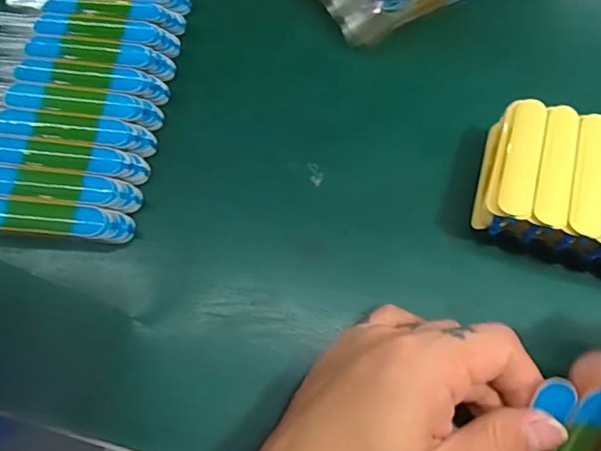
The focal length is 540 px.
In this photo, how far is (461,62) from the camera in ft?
1.039

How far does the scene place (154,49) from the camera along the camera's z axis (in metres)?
0.305

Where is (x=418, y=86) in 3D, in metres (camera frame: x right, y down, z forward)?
(0.069, -0.081, 0.307)

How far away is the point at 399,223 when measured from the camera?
0.273 m

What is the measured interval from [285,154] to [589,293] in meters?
0.169

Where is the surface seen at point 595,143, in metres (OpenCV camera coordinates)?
(0.136, -0.038, 0.233)

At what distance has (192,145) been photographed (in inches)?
11.63

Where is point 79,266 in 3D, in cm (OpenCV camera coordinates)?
(-10.1, 1.8, 27.2)

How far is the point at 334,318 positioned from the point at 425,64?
161mm

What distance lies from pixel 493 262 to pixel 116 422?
0.188 m

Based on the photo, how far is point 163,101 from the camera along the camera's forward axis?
0.301 m

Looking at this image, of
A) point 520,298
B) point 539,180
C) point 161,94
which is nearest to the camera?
point 539,180

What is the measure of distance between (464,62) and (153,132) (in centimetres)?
18.3

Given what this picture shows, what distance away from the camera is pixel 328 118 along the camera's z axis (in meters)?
0.295

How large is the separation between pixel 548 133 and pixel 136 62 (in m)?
0.213

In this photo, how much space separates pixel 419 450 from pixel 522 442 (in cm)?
4.2

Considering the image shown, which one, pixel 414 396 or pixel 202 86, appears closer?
pixel 414 396

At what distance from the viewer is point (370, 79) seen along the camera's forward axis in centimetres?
30.2

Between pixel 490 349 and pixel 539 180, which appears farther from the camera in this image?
pixel 539 180

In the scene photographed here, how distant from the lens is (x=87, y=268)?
0.884ft

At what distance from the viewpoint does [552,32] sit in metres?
0.323

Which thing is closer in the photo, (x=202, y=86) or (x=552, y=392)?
(x=552, y=392)

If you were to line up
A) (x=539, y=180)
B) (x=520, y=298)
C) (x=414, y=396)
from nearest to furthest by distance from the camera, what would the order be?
1. (x=414, y=396)
2. (x=539, y=180)
3. (x=520, y=298)
